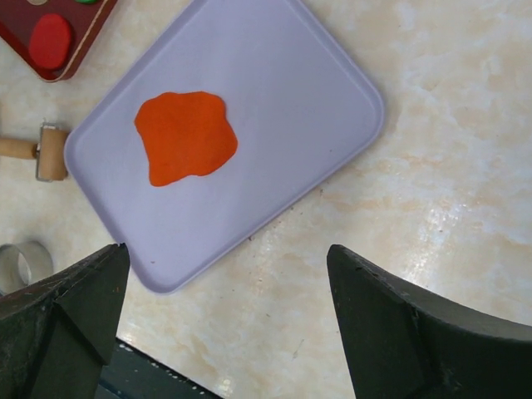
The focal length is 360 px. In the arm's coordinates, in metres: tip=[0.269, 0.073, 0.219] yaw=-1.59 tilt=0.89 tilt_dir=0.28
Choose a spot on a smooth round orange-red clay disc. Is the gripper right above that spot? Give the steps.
Smooth round orange-red clay disc: at (50, 39)
Going straight down, the gripper lands at: (303, 217)
Error right in the image ≈ -0.299 m
Error up in the image ≈ 0.203 m
Image right, in the arm's axes = (cos(yaw), sin(yaw)) = (cos(-1.59), sin(-1.59)) = (-0.019, -1.000)
Image up, in the arm's axes = (-sin(yaw), cos(yaw)) = (1.000, -0.019)
Move = error right * image right + error up * image up = -0.299 * (-0.019, -1.000) + 0.203 * (1.000, -0.019) = (0.209, 0.295) m
Target = tip + move = (0.269, 0.073) + (0.209, 0.295) = (0.478, 0.368) m
Length of the move = sqrt(0.209^2 + 0.295^2) = 0.362 m
Lined up (within 0.02 m)? 0.362 >= 0.02, so no
